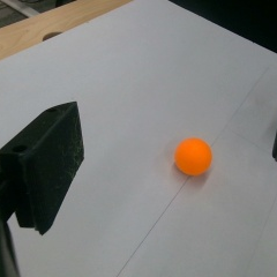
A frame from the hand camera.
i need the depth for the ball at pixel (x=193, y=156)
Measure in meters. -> 0.254 m.
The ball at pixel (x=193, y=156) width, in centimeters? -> 3.8 cm.
